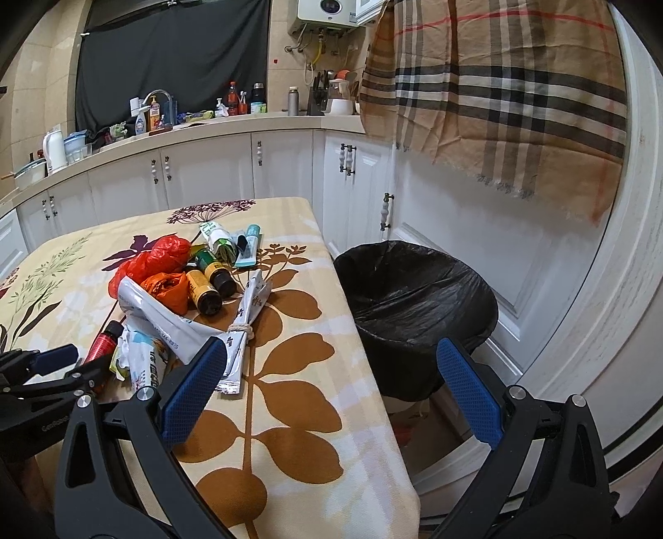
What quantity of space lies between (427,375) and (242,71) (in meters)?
1.856

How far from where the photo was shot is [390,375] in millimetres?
326

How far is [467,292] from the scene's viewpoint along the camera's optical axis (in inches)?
15.86

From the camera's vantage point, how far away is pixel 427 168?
546mm

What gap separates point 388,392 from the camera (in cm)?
36.4

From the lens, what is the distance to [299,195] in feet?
4.103

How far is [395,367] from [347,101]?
1.342 m

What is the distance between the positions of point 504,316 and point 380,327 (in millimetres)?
251

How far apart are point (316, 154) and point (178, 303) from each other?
3.720 ft

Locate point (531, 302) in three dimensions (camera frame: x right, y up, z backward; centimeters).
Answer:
(34.8, -6.2, -34.5)

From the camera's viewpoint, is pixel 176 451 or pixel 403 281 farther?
pixel 403 281

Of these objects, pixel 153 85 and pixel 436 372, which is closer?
pixel 436 372

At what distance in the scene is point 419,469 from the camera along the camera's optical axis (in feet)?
1.623

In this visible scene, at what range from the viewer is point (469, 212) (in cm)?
45.8

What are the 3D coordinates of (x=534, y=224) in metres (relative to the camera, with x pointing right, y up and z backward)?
(0.332, 0.070, -0.319)

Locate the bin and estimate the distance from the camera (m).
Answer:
[414,307], 0.455 m

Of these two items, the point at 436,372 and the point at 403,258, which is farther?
the point at 403,258

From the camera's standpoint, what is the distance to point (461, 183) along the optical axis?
46.1 cm
